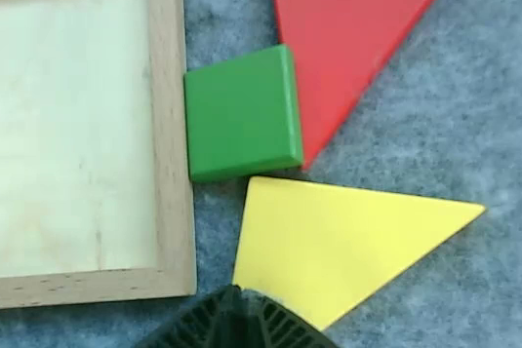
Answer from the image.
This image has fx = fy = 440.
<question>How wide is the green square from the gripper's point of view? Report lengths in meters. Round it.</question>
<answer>0.03</answer>
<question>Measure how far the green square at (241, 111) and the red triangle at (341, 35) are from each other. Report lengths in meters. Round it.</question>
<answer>0.04</answer>
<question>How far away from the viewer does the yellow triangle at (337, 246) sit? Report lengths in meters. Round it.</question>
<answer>0.12</answer>
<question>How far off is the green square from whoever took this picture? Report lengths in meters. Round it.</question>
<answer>0.13</answer>
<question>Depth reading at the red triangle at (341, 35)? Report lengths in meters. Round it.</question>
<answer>0.13</answer>
